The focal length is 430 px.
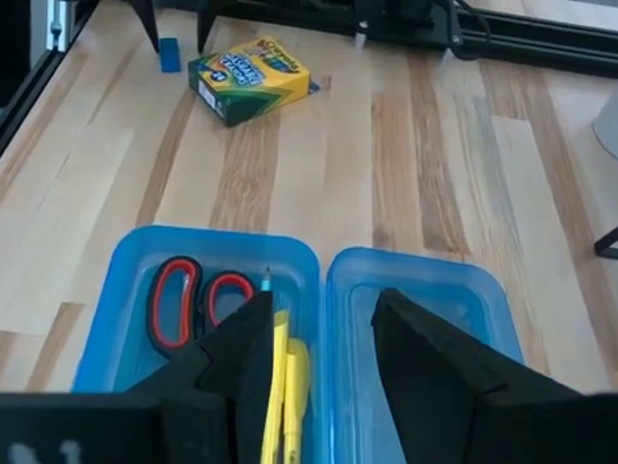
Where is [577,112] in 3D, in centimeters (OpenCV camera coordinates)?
(29.9, -13.3, 49.5)

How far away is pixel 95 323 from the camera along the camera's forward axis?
0.26 metres

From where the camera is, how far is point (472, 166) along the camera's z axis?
0.42m

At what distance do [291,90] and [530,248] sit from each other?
262 mm

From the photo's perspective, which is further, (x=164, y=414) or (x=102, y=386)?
(x=102, y=386)

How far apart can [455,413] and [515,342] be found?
0.28m

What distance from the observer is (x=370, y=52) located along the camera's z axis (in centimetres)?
50.4

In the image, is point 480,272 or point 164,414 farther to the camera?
point 480,272

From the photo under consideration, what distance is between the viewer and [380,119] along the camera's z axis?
1.453 ft

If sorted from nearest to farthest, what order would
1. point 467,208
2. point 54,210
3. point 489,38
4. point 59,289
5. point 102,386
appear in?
point 102,386 < point 59,289 < point 54,210 < point 467,208 < point 489,38

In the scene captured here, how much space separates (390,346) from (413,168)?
33.9 cm

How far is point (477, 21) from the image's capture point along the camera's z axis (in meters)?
0.54

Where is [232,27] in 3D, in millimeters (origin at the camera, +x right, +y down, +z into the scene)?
(-90, -239, 496)

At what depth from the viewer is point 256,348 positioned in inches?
2.97

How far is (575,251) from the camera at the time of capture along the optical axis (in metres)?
0.39

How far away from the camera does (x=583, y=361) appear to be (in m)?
0.33

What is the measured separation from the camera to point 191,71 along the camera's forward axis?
0.41 meters

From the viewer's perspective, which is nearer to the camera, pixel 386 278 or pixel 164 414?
pixel 164 414

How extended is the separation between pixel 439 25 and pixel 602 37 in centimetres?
21.7

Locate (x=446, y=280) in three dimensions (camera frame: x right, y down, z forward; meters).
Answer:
(0.107, 0.038, 0.343)

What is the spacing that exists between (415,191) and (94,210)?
0.28m

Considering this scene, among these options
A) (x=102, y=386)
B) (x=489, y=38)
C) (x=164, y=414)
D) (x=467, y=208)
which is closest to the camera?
(x=164, y=414)

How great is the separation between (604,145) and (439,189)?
20.8cm
